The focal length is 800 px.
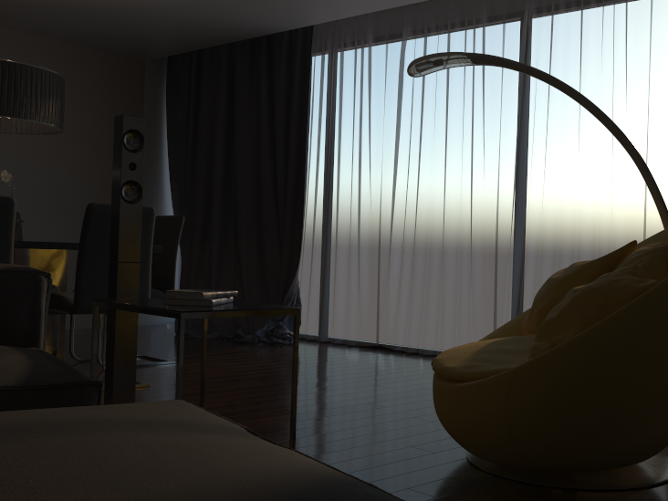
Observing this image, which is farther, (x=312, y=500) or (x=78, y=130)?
(x=78, y=130)

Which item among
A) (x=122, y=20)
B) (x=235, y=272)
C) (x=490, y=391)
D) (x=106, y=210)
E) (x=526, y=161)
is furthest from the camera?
(x=235, y=272)

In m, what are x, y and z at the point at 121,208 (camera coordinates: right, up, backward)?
(-0.82, 0.17, -3.29)

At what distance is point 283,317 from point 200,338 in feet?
2.34

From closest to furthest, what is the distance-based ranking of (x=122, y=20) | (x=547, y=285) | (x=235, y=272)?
1. (x=547, y=285)
2. (x=122, y=20)
3. (x=235, y=272)

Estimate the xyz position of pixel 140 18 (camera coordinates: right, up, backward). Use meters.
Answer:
(-1.46, 1.78, -6.42)

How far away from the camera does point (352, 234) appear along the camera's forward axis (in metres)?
6.52

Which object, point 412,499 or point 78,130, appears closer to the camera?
point 412,499

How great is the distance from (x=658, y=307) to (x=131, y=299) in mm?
1812

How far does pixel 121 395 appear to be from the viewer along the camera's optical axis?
3.31 metres

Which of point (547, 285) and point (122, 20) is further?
point (122, 20)

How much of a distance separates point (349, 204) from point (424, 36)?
1486mm

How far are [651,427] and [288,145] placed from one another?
4.95 m

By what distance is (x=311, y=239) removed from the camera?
6911 mm

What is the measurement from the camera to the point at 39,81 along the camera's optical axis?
466 cm

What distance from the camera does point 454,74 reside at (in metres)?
5.84

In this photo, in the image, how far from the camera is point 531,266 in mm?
5379

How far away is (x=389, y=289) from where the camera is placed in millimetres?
6208

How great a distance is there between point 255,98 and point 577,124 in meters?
3.10

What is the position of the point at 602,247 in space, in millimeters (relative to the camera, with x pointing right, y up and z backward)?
(1722, 17, -4988)

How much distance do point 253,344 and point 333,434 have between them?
10.6 feet

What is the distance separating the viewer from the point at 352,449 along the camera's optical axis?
311 centimetres

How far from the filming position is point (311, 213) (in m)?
6.90
